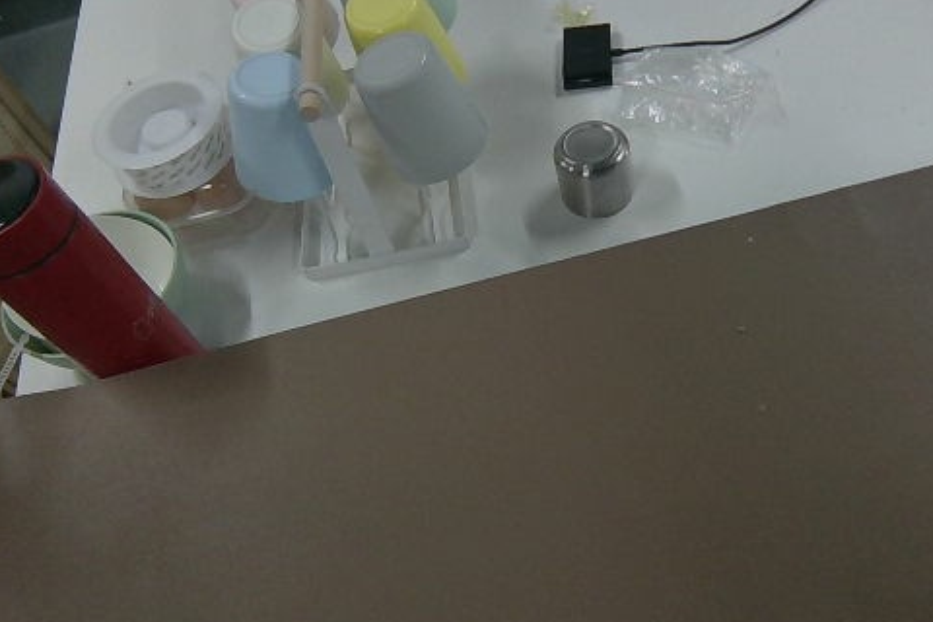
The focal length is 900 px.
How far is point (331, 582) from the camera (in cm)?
45.2
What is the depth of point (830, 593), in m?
0.41
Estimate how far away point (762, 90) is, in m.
0.75
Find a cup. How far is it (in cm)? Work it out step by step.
Location: (430, 123)
Edge pixels: (379, 39), (456, 172)
Apparent size = √((456 − 379)² + (172 − 39)²) = 154 px
Physical size ≈ 10.3 cm
Depth = focal length × physical size ÷ apparent size = 900 × 10.3 ÷ 154 = 60.2 cm
